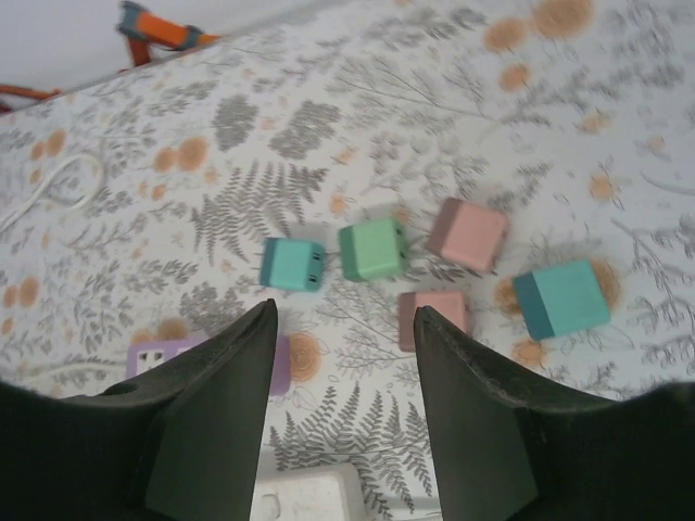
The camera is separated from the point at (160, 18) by 483 millimetres.
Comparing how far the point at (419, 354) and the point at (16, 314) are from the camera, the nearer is the point at (419, 354).
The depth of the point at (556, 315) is 252 millimetres.
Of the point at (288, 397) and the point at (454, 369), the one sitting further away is the point at (288, 397).
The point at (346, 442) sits 320 millimetres from the camera.
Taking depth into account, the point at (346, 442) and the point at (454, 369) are 258 millimetres apart.
